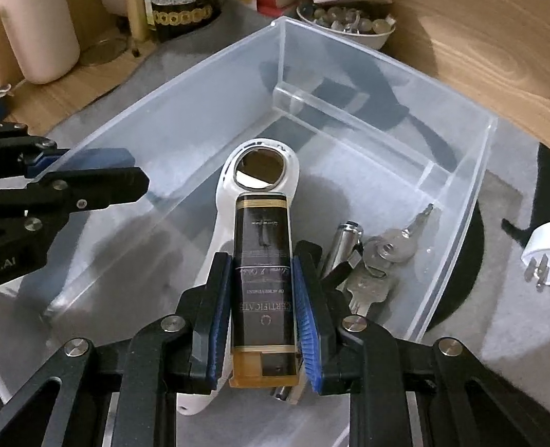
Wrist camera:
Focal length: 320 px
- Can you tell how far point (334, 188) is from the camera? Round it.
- 8 inches
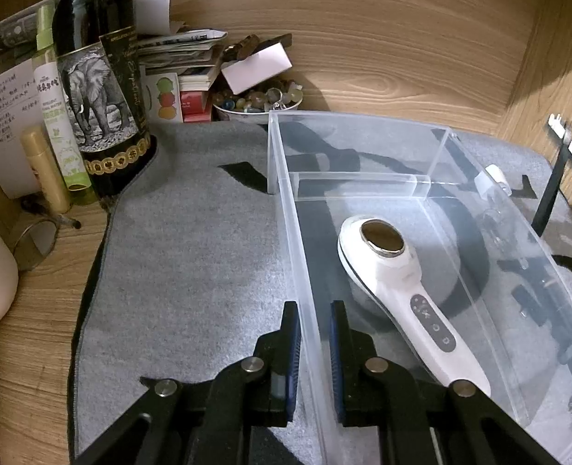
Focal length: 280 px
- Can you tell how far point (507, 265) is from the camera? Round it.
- 6 inches
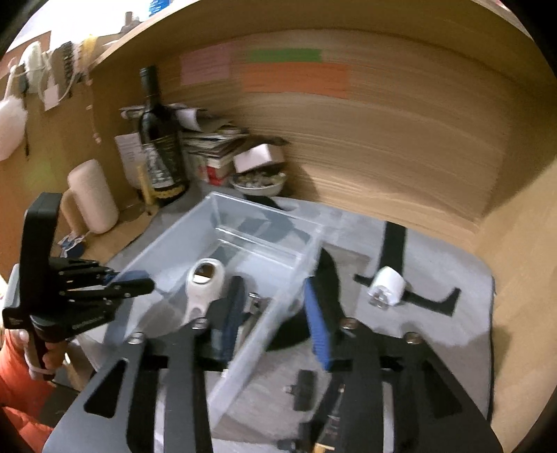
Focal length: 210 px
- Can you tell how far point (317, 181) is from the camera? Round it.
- 17 inches
